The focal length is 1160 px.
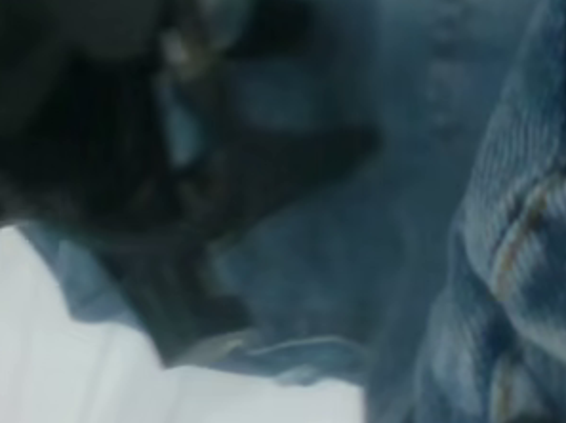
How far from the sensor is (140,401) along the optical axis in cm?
43.3

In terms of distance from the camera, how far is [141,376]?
0.43m

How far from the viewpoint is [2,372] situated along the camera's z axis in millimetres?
509

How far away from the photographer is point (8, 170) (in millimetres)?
253

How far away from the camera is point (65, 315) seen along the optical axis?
0.47m
